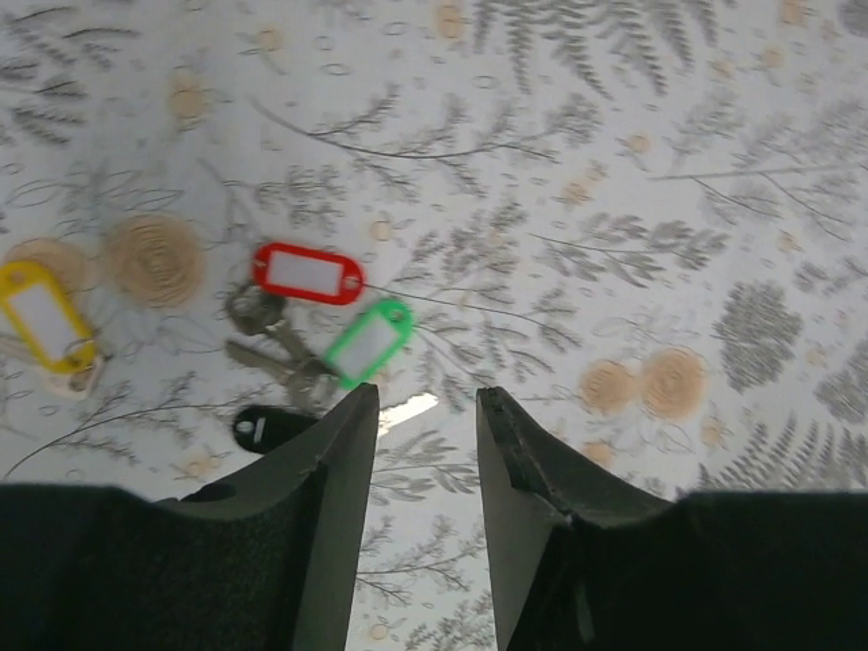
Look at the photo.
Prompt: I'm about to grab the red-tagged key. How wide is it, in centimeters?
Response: 2.2 cm.

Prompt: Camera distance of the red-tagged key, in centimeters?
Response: 22.7 cm.

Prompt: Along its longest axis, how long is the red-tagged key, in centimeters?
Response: 4.8 cm.

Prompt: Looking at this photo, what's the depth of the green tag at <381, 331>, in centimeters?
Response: 24.1 cm.

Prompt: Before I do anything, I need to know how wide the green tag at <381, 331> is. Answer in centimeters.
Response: 2.3 cm.

